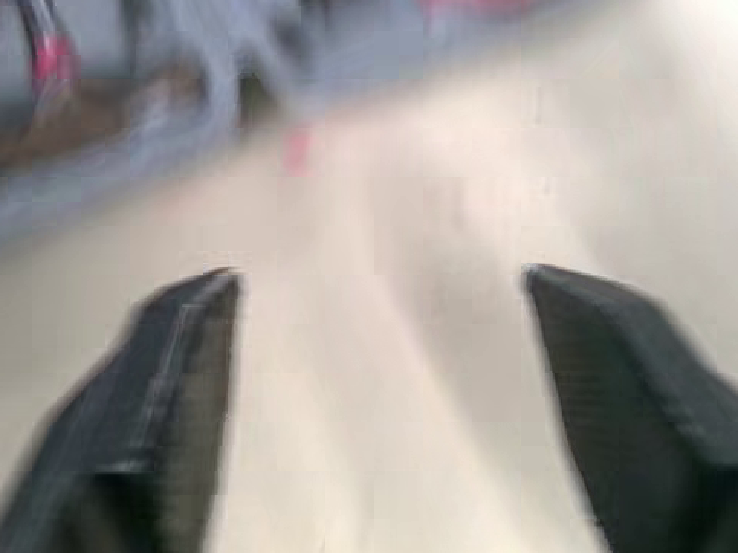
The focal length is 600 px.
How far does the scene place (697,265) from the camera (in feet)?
0.535

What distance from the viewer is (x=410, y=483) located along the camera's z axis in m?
0.151

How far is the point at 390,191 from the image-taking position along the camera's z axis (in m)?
0.170

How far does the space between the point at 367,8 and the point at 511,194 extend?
0.068 metres

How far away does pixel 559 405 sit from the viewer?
9.3 centimetres

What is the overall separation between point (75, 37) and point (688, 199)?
0.608ft

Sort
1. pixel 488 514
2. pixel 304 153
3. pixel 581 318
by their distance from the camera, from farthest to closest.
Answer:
pixel 304 153
pixel 488 514
pixel 581 318

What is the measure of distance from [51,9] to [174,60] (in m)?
0.048

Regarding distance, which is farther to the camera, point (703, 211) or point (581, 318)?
point (703, 211)

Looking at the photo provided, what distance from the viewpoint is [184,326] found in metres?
0.069

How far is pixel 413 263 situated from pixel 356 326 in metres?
0.023

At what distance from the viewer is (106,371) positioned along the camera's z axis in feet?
0.215

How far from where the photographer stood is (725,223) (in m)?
0.166

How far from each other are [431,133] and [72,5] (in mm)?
119

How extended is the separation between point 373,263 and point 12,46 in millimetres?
131

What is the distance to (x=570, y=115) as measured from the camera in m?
0.174

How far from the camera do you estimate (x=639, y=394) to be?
2.70 inches

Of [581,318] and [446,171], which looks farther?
[446,171]

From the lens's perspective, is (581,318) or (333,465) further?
(333,465)

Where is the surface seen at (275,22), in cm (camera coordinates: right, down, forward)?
(-2.8, -7.5, 17.1)

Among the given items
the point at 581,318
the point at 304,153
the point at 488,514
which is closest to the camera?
the point at 581,318

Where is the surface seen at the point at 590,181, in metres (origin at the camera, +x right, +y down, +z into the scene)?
(0.061, -0.027, 0.169)

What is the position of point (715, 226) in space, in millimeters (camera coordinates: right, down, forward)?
(93, -14, 166)
